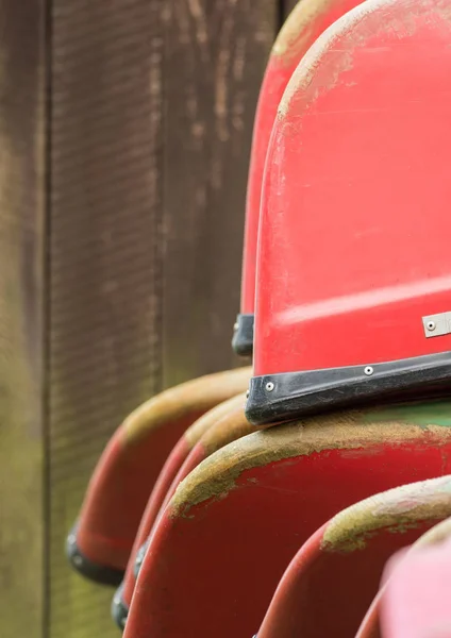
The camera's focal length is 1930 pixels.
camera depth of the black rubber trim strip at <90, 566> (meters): 2.95
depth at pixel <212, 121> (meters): 3.52
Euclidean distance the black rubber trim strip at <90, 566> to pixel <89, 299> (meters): 0.84
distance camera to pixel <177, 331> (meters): 3.61
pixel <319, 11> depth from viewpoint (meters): 2.56
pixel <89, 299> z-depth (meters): 3.68
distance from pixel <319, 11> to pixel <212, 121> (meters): 0.98
